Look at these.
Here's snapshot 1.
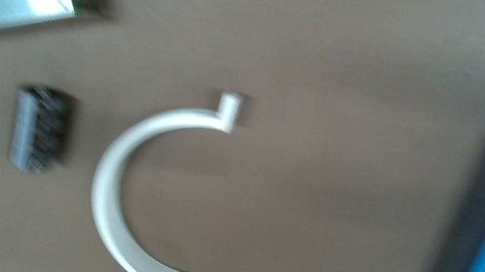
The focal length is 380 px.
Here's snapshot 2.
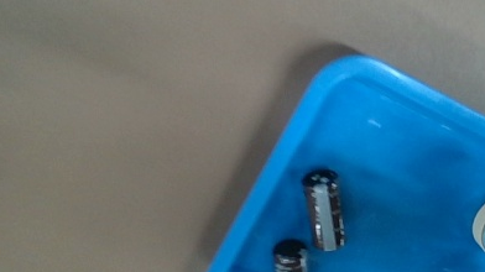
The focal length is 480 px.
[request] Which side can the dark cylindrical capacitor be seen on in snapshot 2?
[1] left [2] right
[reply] [2]
